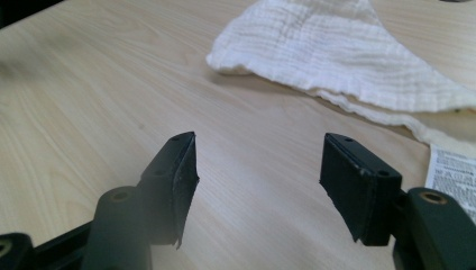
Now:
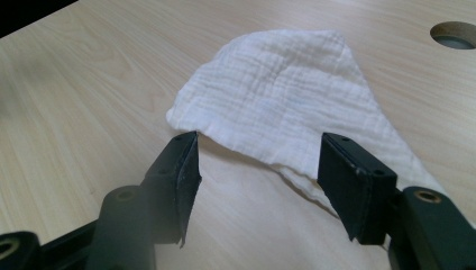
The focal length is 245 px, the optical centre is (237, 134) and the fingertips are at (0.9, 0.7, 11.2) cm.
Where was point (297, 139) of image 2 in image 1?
[327, 71]
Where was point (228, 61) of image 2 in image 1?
[258, 12]
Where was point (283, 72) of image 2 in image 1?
[308, 20]
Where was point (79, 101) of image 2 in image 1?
[111, 62]
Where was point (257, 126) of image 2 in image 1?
[291, 61]
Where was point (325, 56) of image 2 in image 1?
[345, 3]
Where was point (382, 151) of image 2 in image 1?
[405, 67]
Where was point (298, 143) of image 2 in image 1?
[329, 73]
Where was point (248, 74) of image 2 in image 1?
[279, 21]
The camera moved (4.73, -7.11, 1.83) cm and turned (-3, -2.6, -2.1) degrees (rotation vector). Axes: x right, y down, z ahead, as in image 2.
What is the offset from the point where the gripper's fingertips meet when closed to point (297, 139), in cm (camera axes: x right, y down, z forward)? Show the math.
Match in image 1: (327, 71)
Lens distortion: small
With the camera's turn undone = (327, 71) rotated by (3, 2.6, 2.1) degrees = (344, 60)
Shift in y = 60 − 139 = -79 px
Pixels from centre = 60 − 134 = -74 px
Depth = (focal length × move down − pixels from centre × move ahead) ÷ shift = (245 × (-7.11) − (-74) × 1.83) ÷ (-79) = (-1741.95 − (-135.42)) ÷ (-79) = -1606.53 ÷ (-79) = 20.3 cm
Right of the camera = (x − centre x) × depth ÷ focal length = (297 − 237) × 20.3 ÷ 245 = 5.0 cm
Down from the camera = (y − centre y) × depth ÷ focal length = (139 − 134) × 20.3 ÷ 245 = 0.4 cm
From the fingertips = (right, down, depth) − fingertips = (5.0, 0.4, 20.3) − (0.9, 0.7, 11.2) = (4.1, -0.3, 9.1) cm
Between the fingers? no
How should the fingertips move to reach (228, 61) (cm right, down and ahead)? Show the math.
Match in image 1: (258, 12)
Lens distortion: small
With the camera's turn undone = (258, 12) rotated by (3, 2.6, 2.1) degrees = (275, -4)
Shift in y = -4 − 61 = -65 px
Pixels from centre = -4 − 134 = -138 px
Depth = (focal length × move down − pixels from centre × move ahead) ÷ shift = (245 × (-7.11) − (-138) × 1.83) ÷ (-65) = (-1741.95 − (-252.54)) ÷ (-65) = -1489.41 ÷ (-65) = 22.9 cm
Right of the camera = (x − centre x) × depth ÷ focal length = (228 − 237) × 22.9 ÷ 245 = -0.8 cm
Down from the camera = (y − centre y) × depth ÷ focal length = (61 − 134) × 22.9 ÷ 245 = -6.8 cm
From the fingertips = (right, down, depth) − fingertips = (-0.8, -6.8, 22.9) − (0.9, 0.7, 11.2) = (-1.7, -7.5, 11.7) cm
Between the fingers? no
